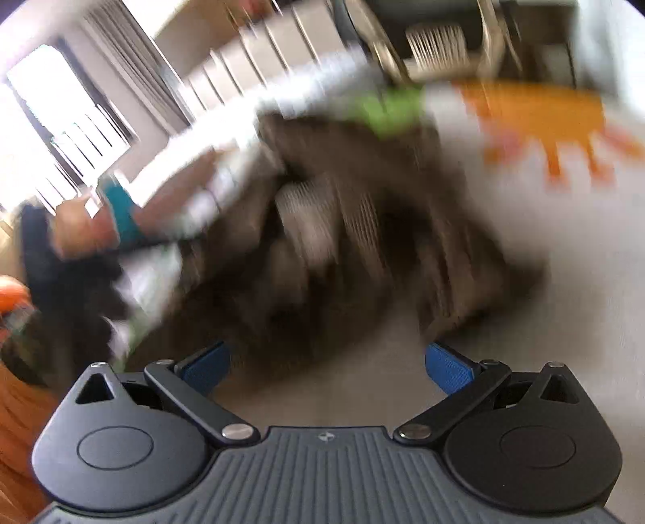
how far the surface at <554, 196> from the surface at <354, 403>
In centimeters, please. Roughly is fine.
Answer:
21cm
Tell me how far into the scene the surface at <177, 85> sits, measured from the camera. In centimeters, please. Roughly is fine.
Answer:
161cm
Tell me the distance from the camera to the surface at <499, 130>. In centimeters, please. Roughly is fine.
Answer:
24cm
